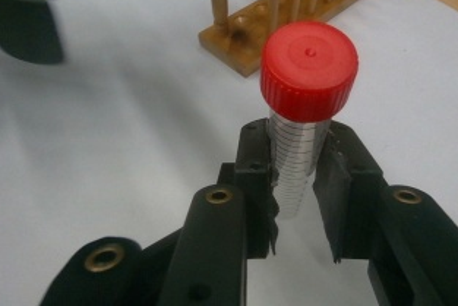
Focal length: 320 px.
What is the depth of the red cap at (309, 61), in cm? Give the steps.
True size ≈ 1.9 cm
Endpoints: (309, 21), (309, 122)
Size in pixels = 122 - 21 = 101 px
Depth = focal length * true size / size in pixels = 320 * 1.9 / 101 = 6.0 cm
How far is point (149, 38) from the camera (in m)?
0.327
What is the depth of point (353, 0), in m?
0.365
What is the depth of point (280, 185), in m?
0.098
